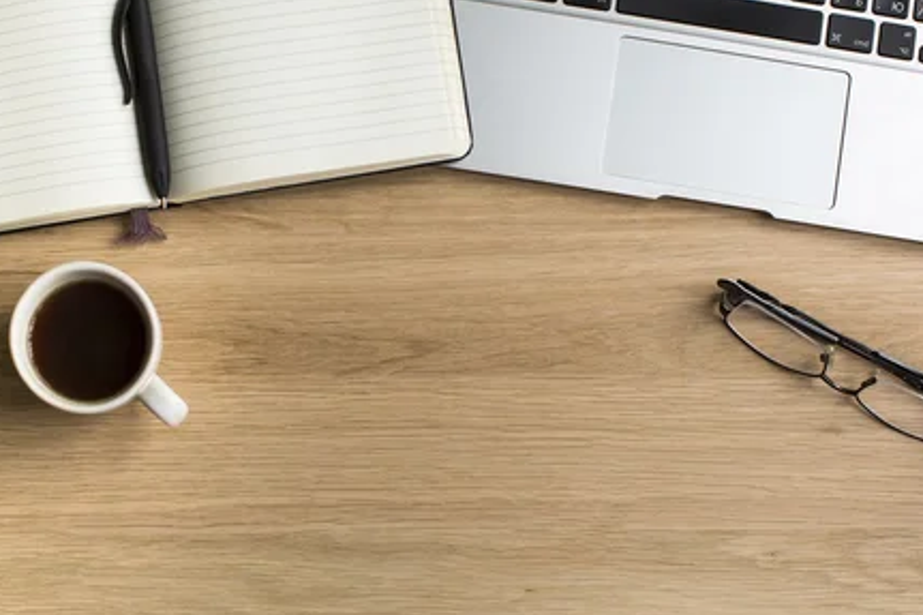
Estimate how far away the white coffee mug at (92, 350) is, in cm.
67.7
